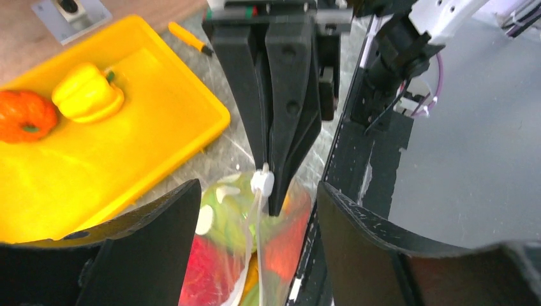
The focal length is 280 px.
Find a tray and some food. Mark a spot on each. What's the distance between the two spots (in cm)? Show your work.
Tray: at (78, 174), depth ≈ 41.3 cm
Food: at (29, 119), depth ≈ 37.1 cm
Offset across the image ≈ 8.7 cm
Depth offset = 41.3 − 37.1 = 4.2 cm
Total distance = √(offset across the image² + depth offset²) = √(8.7² + 4.2²) = 9.7 cm
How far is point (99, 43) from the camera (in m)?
0.428
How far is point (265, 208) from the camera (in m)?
0.189
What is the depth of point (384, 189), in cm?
45.5
